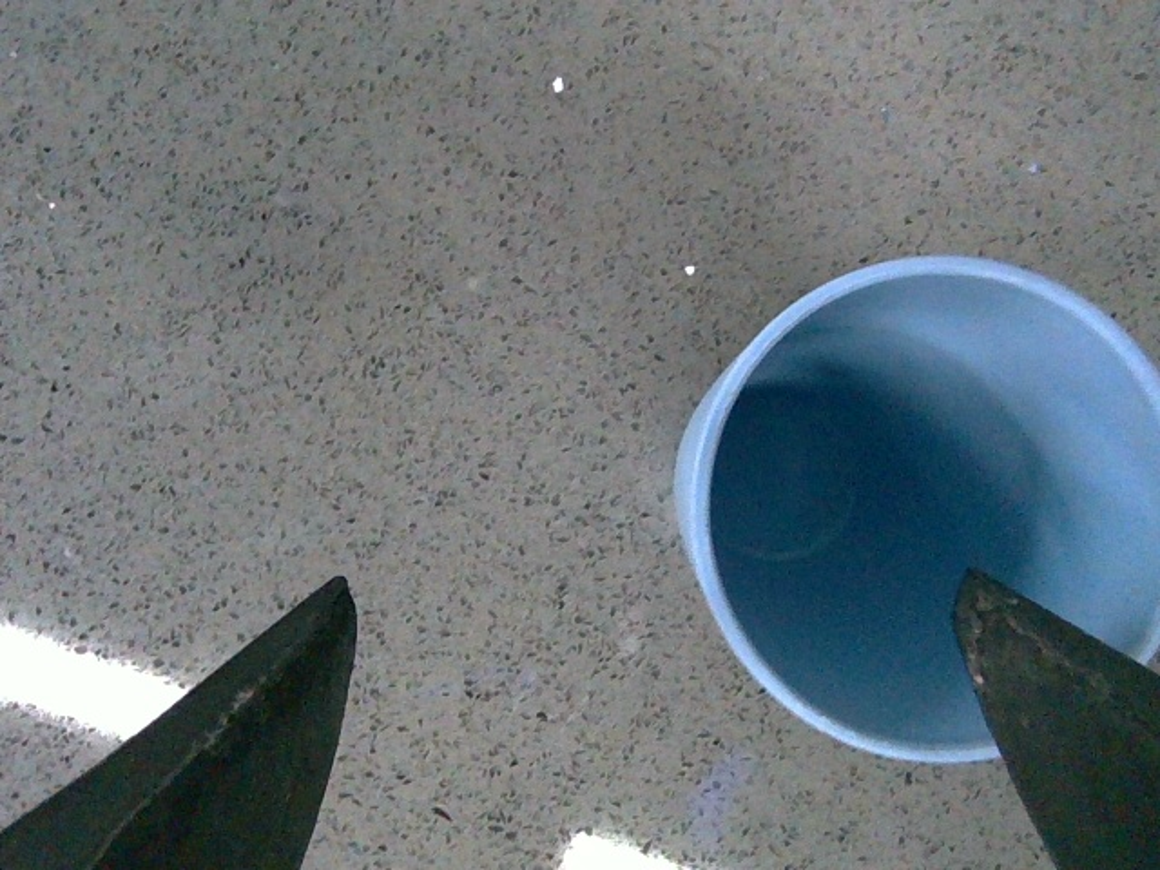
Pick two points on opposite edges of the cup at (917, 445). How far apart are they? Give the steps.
Physical size: about 7.6 cm
Edge pixels: (917, 258), (917, 760)
Size in the image = 760 - 258 = 502 px
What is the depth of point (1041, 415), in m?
0.134
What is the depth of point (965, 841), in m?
0.212
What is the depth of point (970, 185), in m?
0.218
